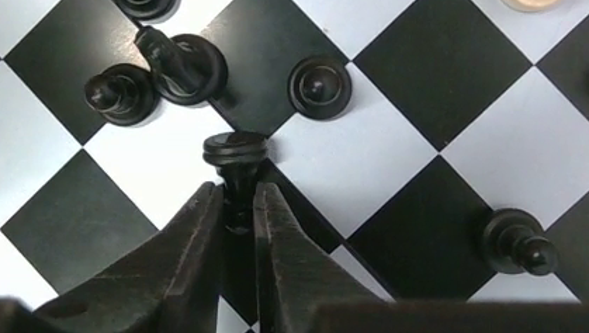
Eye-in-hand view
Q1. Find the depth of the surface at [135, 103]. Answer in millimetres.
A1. 145 mm

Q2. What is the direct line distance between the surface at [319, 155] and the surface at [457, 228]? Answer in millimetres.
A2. 39 mm

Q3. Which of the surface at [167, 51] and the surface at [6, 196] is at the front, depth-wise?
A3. The surface at [167, 51]

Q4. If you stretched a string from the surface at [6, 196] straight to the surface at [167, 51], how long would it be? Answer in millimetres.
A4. 62 mm

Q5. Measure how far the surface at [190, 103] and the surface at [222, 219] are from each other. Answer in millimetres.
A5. 30 mm

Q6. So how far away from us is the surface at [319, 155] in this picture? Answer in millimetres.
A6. 153 mm

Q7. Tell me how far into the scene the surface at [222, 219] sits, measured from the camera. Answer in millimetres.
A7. 144 mm

